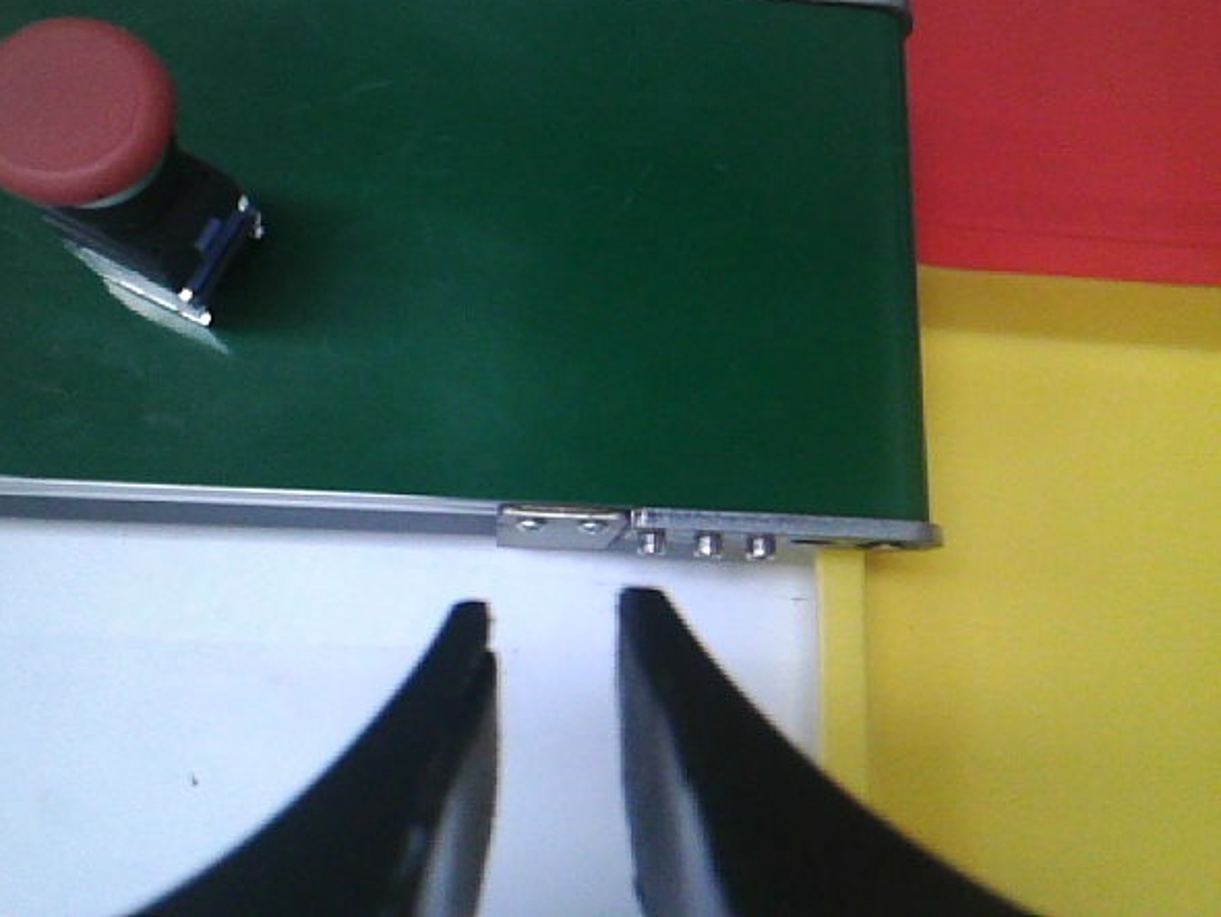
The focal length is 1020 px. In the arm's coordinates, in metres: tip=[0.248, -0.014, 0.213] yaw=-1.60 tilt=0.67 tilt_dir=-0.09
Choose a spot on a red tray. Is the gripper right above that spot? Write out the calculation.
Red tray: pixel (1066, 38)
Spot straight below the gripper: (546, 708)
Gap right in the image ≈ 0.193 m
Gap up in the image ≈ 0.231 m
Image right, in the arm's axes = (cos(yaw), sin(yaw)) = (cos(-1.60), sin(-1.60)) = (-0.029, -1.000)
Image up, in the arm's axes = (-sin(yaw), cos(yaw)) = (1.000, -0.029)
Move = gap right × image right + gap up × image up = 0.193 × (-0.029, -1.000) + 0.231 × (1.000, -0.029) = (0.225, -0.200) m
Target = tip + move = (0.248, -0.014) + (0.225, -0.200) = (0.473, -0.214) m
Length of the move = √(0.225² + (-0.200)²) = 0.301 m
Lined up (within 0.02 m)? 0.301 ≥ 0.02, so no
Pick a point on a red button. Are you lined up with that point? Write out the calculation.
Red button: pixel (69, 104)
Spot straight below the gripper: (546, 708)
Gap right in the image ≈ -0.086 m
Gap up in the image ≈ 0.102 m
Image right, in the arm's axes = (cos(yaw), sin(yaw)) = (cos(-1.60), sin(-1.60)) = (-0.029, -1.000)
Image up, in the arm's axes = (-sin(yaw), cos(yaw)) = (1.000, -0.029)
Move = gap right × image right + gap up × image up = -0.086 × (-0.029, -1.000) + 0.102 × (1.000, -0.029) = (0.104, 0.083) m
Target = tip + move = (0.248, -0.014) + (0.104, 0.083) = (0.352, 0.069) m
Length of the move = √(0.104² + 0.083²) = 0.133 m
Lined up (within 0.02 m)? 0.133 ≥ 0.02, so no
